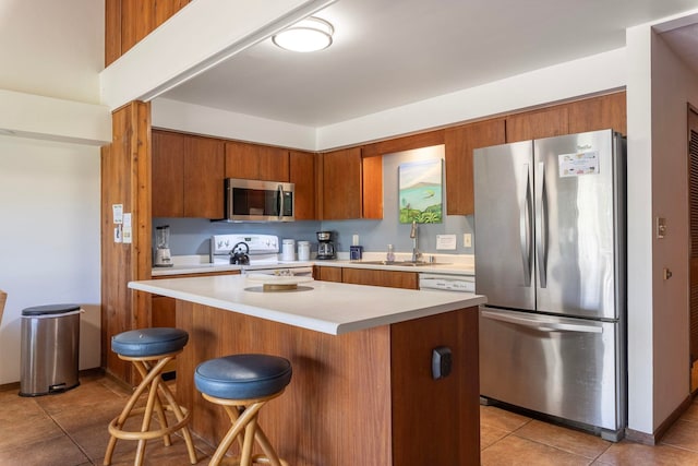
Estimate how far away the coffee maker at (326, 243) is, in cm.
527.3
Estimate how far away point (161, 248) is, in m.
4.10
